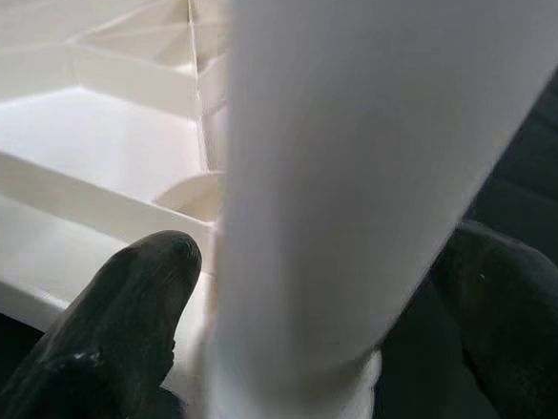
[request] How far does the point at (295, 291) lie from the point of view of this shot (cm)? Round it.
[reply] I'd estimate 6 centimetres.
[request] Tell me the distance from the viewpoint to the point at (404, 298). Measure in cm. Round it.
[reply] That's 8 centimetres.
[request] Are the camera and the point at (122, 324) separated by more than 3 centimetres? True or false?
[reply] true
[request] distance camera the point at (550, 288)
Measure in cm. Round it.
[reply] Roughly 6 centimetres from the viewpoint.
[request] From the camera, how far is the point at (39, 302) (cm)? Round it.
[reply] About 12 centimetres.
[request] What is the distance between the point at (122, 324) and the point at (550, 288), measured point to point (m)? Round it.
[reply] It comes to 0.07 metres.
